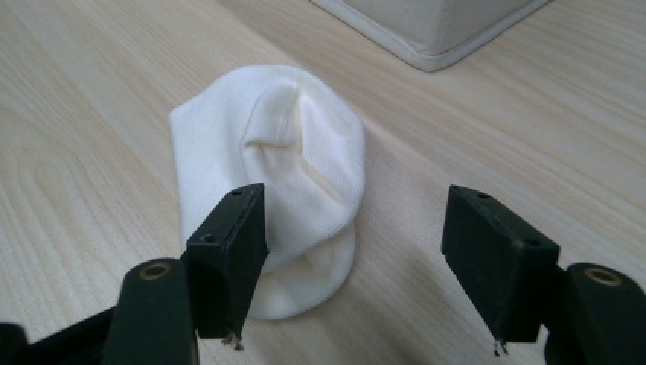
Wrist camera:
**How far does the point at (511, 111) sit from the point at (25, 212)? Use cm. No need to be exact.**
22 centimetres.

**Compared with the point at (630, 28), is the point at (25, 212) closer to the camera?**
Yes.

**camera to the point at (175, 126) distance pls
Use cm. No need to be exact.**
14 centimetres.

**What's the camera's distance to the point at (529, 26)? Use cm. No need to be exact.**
17 centimetres.

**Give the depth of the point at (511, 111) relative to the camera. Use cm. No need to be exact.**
15 centimetres.

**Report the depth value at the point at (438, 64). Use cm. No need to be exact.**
16 centimetres.

